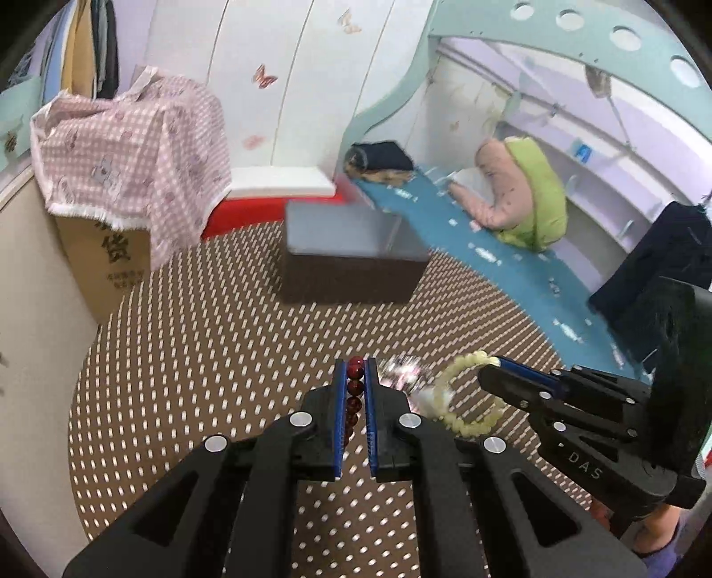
The actual distance between the spot at <568, 306> and the spot at <304, 64> is close to 173 centimetres.
The actual distance between the spot at <249, 261> and the spot at <483, 180> is close to 147 centimetres.
The actual distance between the spot at <276, 351> and the spot at <233, 170> is close to 133 centimetres.
